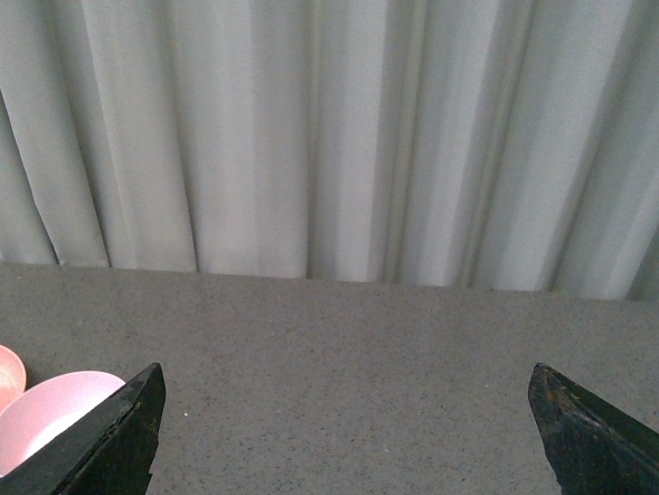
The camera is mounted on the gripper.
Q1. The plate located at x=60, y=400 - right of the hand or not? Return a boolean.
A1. false

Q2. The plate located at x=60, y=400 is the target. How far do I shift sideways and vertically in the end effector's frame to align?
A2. left 9.7 inches / down 10.1 inches

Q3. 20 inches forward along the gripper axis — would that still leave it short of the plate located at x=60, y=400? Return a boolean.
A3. false

